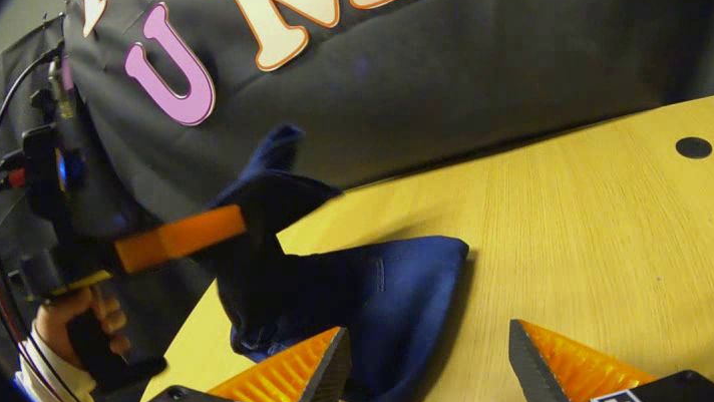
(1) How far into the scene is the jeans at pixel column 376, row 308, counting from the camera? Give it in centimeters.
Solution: 35.2 centimeters
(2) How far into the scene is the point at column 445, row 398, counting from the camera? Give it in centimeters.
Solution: 24.3 centimeters
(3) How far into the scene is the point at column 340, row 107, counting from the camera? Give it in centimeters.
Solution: 57.7 centimeters
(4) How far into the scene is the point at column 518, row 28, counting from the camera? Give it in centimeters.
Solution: 36.7 centimeters
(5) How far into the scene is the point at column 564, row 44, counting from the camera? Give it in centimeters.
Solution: 35.2 centimeters
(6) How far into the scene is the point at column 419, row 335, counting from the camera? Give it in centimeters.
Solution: 30.4 centimeters
